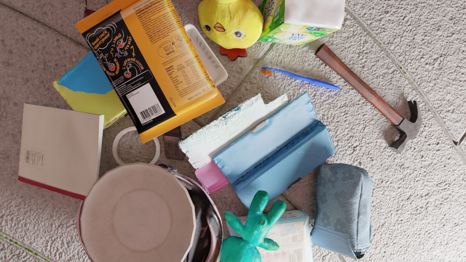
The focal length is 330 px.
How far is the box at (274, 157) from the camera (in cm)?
67.7
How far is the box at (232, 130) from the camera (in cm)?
65.9
